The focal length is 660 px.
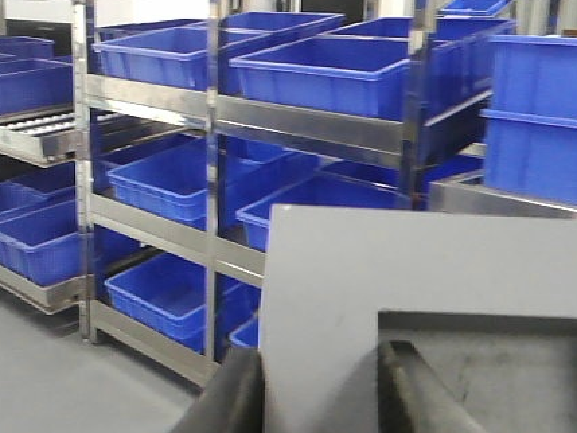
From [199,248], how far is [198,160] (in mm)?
533

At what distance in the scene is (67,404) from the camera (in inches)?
84.63

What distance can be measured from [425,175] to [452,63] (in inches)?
10.55

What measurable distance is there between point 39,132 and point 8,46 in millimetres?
1456

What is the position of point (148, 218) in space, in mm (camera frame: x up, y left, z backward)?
(-7, 446, -2159)

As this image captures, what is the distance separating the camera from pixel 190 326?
7.009ft

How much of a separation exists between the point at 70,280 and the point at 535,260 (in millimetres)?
2560

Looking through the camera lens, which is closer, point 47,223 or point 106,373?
point 106,373

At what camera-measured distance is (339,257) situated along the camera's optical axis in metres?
0.124

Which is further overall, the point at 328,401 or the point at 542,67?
the point at 542,67

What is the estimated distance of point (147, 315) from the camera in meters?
2.247

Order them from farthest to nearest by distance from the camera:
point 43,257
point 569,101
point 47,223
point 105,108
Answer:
point 47,223, point 43,257, point 105,108, point 569,101

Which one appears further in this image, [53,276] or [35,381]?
[53,276]

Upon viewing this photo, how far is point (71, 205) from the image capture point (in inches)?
113.07

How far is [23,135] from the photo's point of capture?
240.7 centimetres

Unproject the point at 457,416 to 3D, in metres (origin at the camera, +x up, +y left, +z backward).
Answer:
(-0.027, -0.023, -0.090)

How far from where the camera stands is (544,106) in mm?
1356

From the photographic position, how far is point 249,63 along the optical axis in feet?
5.542

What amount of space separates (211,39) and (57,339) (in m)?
1.373

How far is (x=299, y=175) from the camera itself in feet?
7.026

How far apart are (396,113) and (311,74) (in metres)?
0.224

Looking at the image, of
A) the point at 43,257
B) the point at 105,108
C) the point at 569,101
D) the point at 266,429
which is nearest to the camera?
the point at 266,429

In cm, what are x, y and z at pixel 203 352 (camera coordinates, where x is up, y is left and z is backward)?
(-43.1, 26.4, -210.5)
